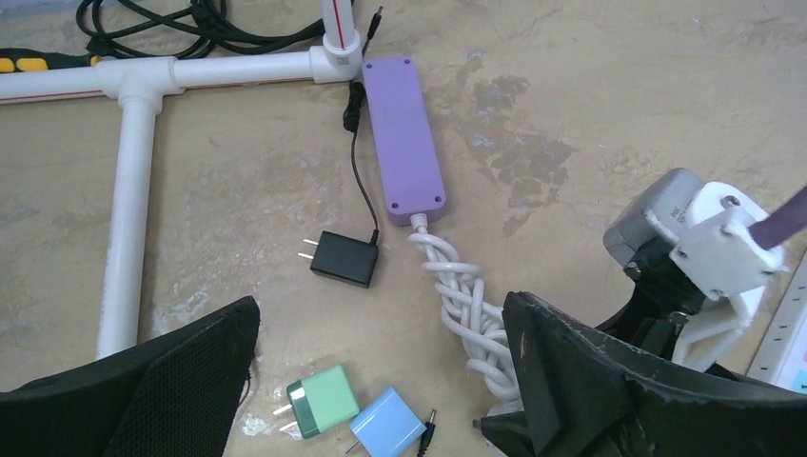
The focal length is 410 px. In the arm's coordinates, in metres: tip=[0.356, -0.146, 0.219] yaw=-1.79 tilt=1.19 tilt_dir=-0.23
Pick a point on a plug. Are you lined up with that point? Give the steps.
Plug: at (343, 259)
Going straight down, the gripper lands at: (392, 344)
Error right in the picture ≈ -0.041 m
Error up in the picture ≈ 0.065 m
Picture right, in the arm's axes = (cos(yaw), sin(yaw)) = (cos(-1.79), sin(-1.79)) = (-0.217, -0.976)
Picture up, in the arm's axes = (-sin(yaw), cos(yaw)) = (0.976, -0.217)
Move = error right × picture right + error up × picture up = -0.041 × (-0.217, -0.976) + 0.065 × (0.976, -0.217) = (0.072, 0.026) m
Goal = tip + move = (0.356, -0.146) + (0.072, 0.026) = (0.428, -0.120) m
Length of the move = √(0.072² + 0.026²) = 0.077 m
Lined up (within 0.02 m)? 0.077 ≥ 0.02, so no
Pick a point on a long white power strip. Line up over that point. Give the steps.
Long white power strip: at (777, 368)
Going straight down, the gripper lands at: (392, 344)
Error right in the picture ≈ 0.304 m
Error up in the picture ≈ -0.021 m
Picture right, in the arm's axes = (cos(yaw), sin(yaw)) = (cos(-1.79), sin(-1.79)) = (-0.217, -0.976)
Picture up, in the arm's axes = (-sin(yaw), cos(yaw)) = (0.976, -0.217)
Move = error right × picture right + error up × picture up = 0.304 × (-0.217, -0.976) + (-0.021) × (0.976, -0.217) = (-0.086, -0.292) m
Goal = tip + move = (0.356, -0.146) + (-0.086, -0.292) = (0.270, -0.438) m
Length of the move = √((-0.086)² + (-0.292)²) = 0.304 m
Lined up before moving (within 0.02 m)? 0.304 ≥ 0.02, so no
